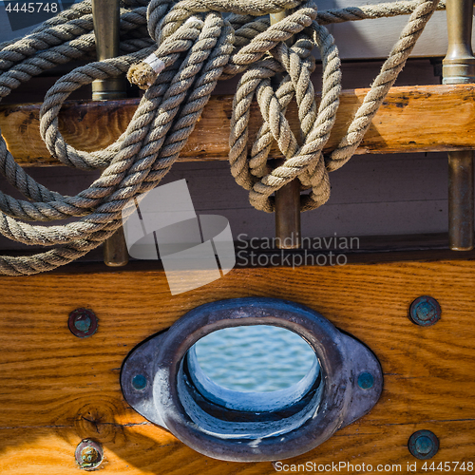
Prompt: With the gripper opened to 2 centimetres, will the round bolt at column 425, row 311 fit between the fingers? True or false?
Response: false

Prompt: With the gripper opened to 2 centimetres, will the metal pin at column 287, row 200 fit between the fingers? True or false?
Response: false

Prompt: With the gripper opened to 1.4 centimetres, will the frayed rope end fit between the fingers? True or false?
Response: false

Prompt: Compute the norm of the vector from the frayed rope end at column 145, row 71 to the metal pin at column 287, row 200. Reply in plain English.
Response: A straight line from the frayed rope end at column 145, row 71 to the metal pin at column 287, row 200 would be 29.5 centimetres long.

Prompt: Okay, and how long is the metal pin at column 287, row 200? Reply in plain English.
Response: A ruler laid along the metal pin at column 287, row 200 would read about 36.5 centimetres.

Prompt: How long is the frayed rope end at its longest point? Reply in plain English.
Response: From one end to the other, the frayed rope end is roughly 5.1 centimetres.

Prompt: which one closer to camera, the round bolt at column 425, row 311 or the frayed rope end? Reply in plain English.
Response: Between the round bolt at column 425, row 311 and the frayed rope end, the one that comes first in depth is the frayed rope end.

